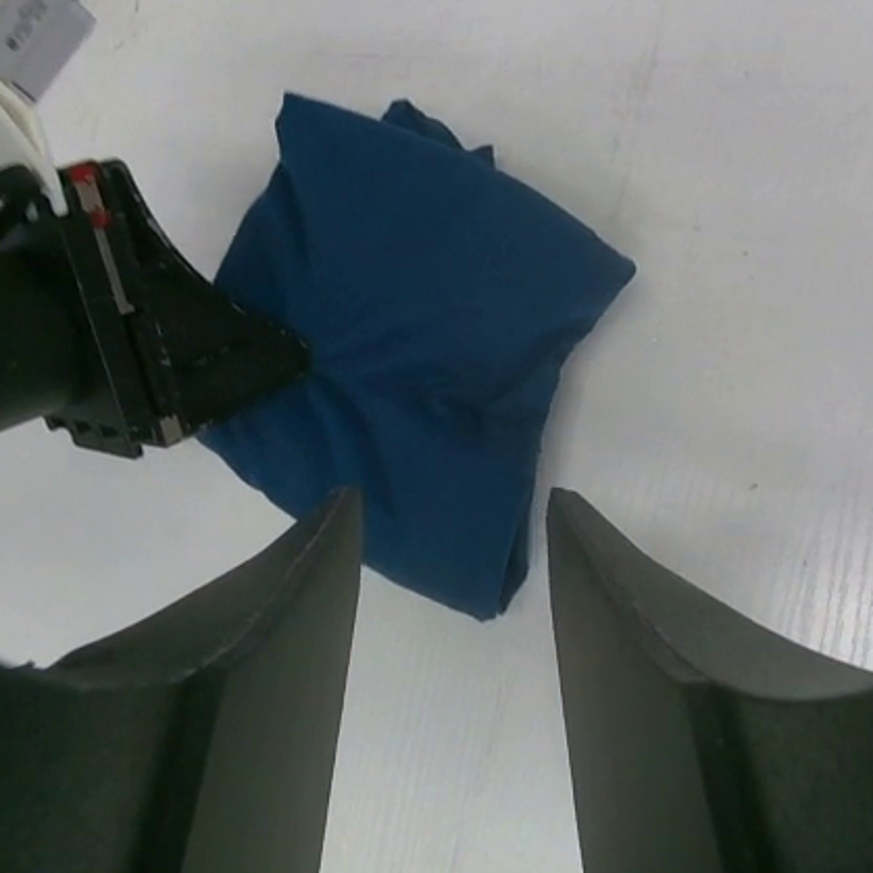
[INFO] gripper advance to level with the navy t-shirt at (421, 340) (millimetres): 157
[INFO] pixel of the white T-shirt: Not in view.
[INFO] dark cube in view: No.
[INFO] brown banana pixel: Not in this picture.
